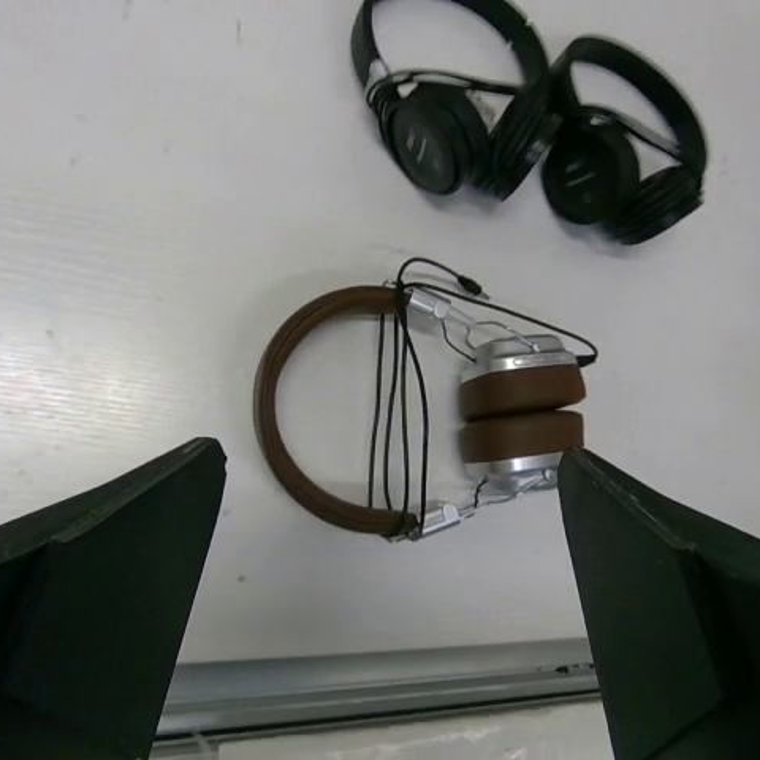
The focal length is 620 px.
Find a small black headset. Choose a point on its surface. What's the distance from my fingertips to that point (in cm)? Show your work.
Where the fingertips would meet: pixel (387, 455), depth ~ 14.9 cm
Small black headset: pixel (436, 135), depth ~ 37.4 cm
Forward = object depth - fingertip depth = 37.4 - 14.9 = 22.5 cm
Right of the fingertips ~ 2.0 cm
Down from the fingertips ~ -16.8 cm
Distance = sqrt(forward**2 + right**2 + down**2) = sqrt(22.5**2 + 2.0**2 + (-16.8)**2) = 28.2 cm
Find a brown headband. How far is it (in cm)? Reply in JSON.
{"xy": [366, 300], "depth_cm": 37.2}
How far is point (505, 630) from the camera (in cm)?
42.2
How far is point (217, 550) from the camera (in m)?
0.352
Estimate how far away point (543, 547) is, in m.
0.441
